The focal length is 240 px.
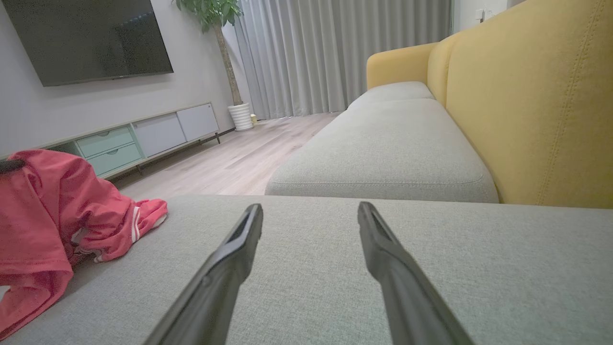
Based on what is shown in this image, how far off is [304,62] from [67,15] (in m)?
2.701

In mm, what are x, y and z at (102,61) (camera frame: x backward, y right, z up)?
(-1950, -1762, 1128)

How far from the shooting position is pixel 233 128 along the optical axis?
371.1 cm

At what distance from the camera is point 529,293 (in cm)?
18.9

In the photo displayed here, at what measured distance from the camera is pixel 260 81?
3955 millimetres

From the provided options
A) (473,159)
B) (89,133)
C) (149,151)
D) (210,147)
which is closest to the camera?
(473,159)

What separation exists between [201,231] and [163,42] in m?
3.020

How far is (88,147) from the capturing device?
1.717m

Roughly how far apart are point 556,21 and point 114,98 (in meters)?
2.928

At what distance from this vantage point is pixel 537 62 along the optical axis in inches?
14.70

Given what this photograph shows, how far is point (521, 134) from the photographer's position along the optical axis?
1.388 feet

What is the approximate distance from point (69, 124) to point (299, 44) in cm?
295.7

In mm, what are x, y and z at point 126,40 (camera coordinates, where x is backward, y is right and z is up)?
(-2119, -1689, 1414)

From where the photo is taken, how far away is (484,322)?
176 mm

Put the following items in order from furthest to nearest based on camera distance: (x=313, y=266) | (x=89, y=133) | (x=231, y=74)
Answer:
(x=231, y=74), (x=89, y=133), (x=313, y=266)

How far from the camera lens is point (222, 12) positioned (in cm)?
289.1

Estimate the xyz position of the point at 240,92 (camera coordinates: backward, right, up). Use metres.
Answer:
(-3.777, -1.066, 1.593)

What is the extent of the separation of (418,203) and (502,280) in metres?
0.174

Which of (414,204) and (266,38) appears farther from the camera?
(266,38)

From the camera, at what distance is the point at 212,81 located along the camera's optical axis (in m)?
3.278

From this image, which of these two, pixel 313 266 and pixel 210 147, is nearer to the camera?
pixel 313 266

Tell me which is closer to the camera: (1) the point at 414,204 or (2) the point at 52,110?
(1) the point at 414,204

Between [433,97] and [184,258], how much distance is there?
1.645 metres
